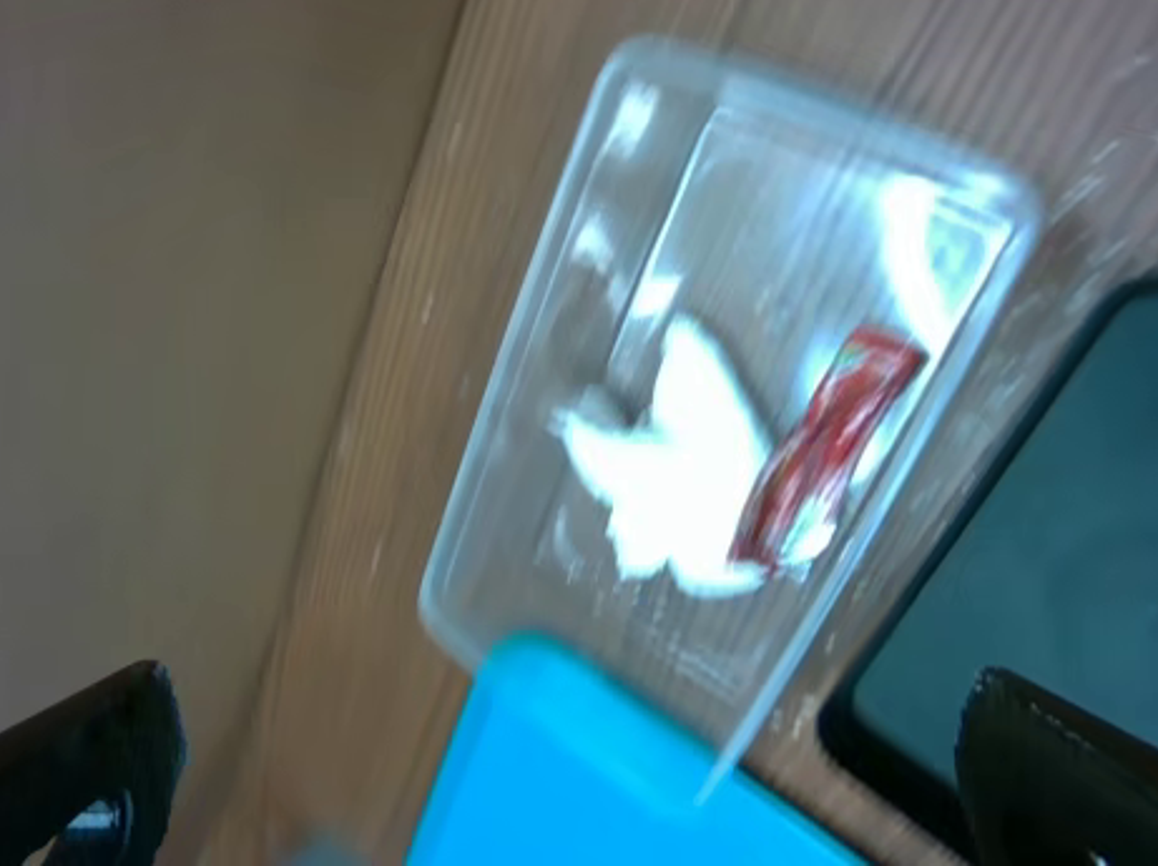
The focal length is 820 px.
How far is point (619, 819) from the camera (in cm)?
52.1
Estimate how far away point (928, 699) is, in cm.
40.7
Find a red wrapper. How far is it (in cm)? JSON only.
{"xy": [800, 493], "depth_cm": 40.2}
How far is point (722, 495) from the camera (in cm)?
42.5
